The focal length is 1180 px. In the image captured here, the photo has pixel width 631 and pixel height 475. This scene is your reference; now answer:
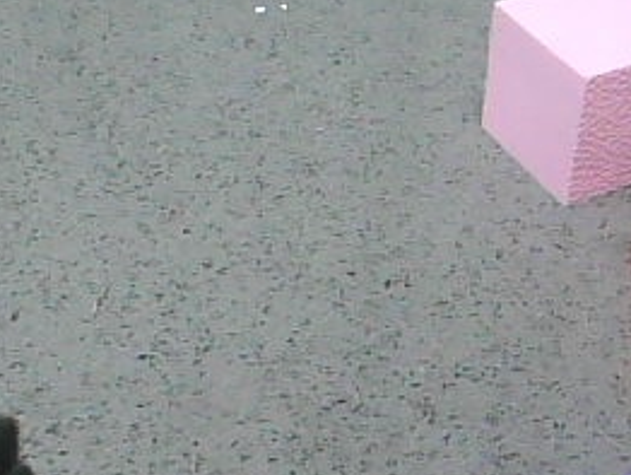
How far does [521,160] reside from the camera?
0.473 metres

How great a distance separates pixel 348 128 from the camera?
497mm

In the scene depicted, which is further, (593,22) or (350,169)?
(350,169)

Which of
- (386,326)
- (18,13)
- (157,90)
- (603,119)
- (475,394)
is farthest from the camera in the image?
(18,13)

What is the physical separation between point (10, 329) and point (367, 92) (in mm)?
192

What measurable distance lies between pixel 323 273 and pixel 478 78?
0.150m

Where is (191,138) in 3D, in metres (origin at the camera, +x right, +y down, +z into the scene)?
(-0.051, -0.041, 0.493)

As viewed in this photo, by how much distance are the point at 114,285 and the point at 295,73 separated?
0.503ft

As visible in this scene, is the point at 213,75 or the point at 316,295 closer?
the point at 316,295

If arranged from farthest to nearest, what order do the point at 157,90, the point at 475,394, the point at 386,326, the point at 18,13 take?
the point at 18,13 → the point at 157,90 → the point at 386,326 → the point at 475,394

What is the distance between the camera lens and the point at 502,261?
431 mm

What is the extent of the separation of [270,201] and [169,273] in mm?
55

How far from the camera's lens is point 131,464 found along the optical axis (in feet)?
1.184

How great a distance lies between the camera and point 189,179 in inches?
18.55

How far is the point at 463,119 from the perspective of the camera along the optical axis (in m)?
0.503

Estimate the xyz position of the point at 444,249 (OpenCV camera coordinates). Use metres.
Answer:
(0.048, 0.004, 0.436)

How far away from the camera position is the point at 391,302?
1.360 feet

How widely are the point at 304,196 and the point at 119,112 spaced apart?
0.322 feet

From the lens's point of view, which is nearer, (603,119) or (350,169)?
(603,119)

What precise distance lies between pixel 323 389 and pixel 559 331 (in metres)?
0.085

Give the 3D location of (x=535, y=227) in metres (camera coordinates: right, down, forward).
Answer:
(0.084, -0.004, 0.445)

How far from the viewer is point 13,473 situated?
102 mm

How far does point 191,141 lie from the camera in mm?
491
